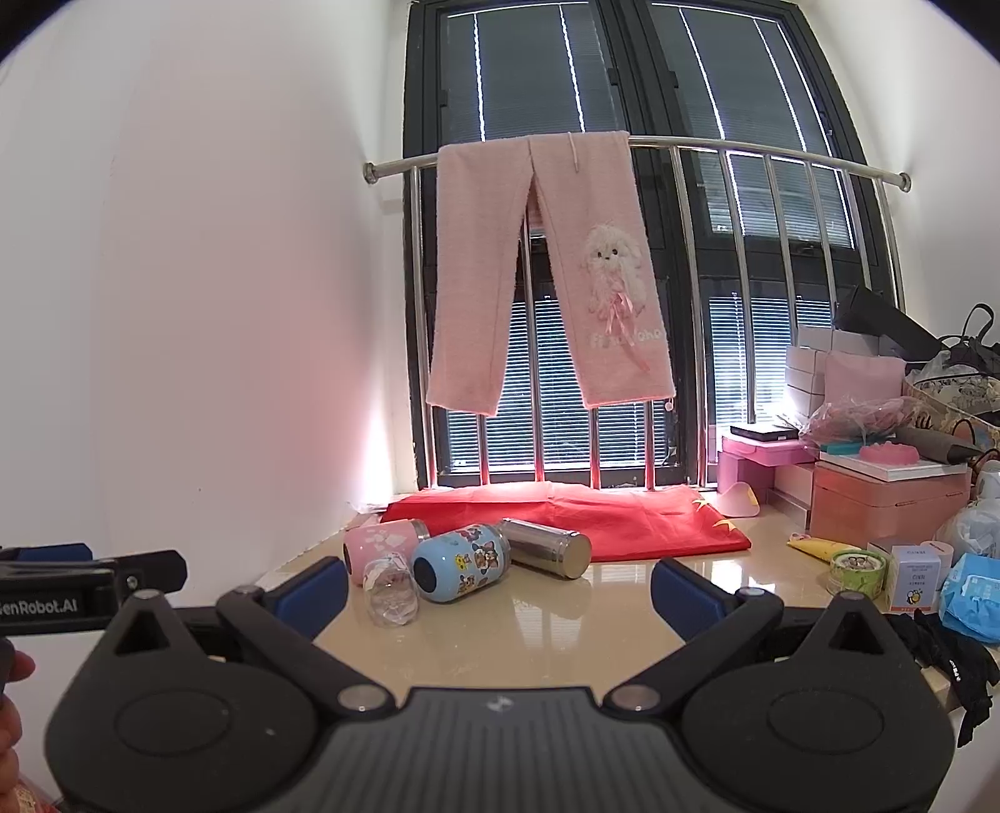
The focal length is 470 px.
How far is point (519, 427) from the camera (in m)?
1.116
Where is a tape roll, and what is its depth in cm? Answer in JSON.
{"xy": [857, 570], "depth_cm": 41.7}
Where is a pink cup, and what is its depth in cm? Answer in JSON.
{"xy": [378, 544], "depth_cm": 60.8}
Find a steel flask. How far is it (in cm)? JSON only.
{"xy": [547, 548], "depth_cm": 61.8}
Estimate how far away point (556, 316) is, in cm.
105.5
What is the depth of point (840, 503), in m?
0.557
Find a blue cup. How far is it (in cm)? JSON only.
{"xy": [459, 563], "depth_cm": 54.5}
